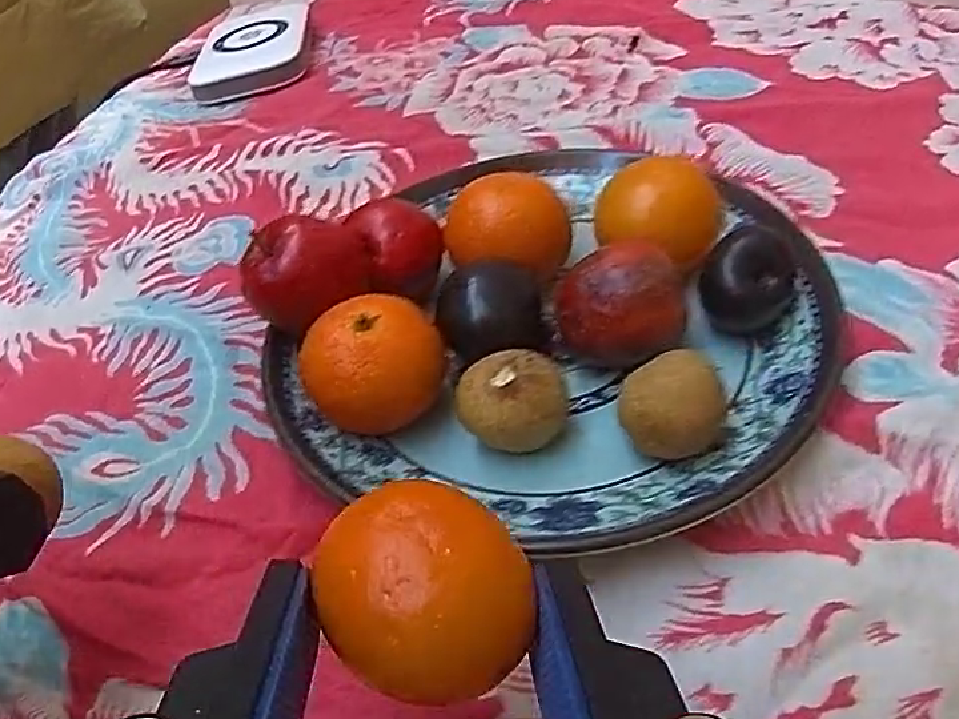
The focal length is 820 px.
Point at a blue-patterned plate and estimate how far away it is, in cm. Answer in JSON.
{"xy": [576, 495], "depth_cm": 17.4}
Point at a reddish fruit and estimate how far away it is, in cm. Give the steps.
Pixel: (303, 266)
Edges: (248, 303), (353, 232)
Size in the image = √((353 − 248)² + (303 − 232)²) = 127 px
True size ≈ 3.2 cm
Depth = focal length × true size / size in the image = 820 × 3.2 / 127 = 20.7 cm
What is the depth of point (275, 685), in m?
0.09
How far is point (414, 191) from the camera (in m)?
0.26
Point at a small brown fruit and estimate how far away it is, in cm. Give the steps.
Pixel: (509, 398)
Edges: (454, 401), (566, 401)
Size in the image = 566 − 454 = 112 px
True size ≈ 2.4 cm
Depth = focal length × true size / size in the image = 820 × 2.4 / 112 = 17.6 cm
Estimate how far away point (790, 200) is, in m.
0.24
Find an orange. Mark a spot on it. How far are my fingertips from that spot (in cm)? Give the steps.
Where the fingertips would meet: at (434, 598), depth ≈ 12.9 cm
Orange: at (421, 579), depth ≈ 10.4 cm
Ahead = object depth − fingertip depth = 10.4 − 12.9 = -2.5 cm
Right of the fingertips ≈ -0.2 cm
Down from the fingertips ≈ -1.0 cm
Total distance = √(ahead² + right² + down²) = √((-2.5)² + (-0.2)² + (-1.0)²) = 2.7 cm
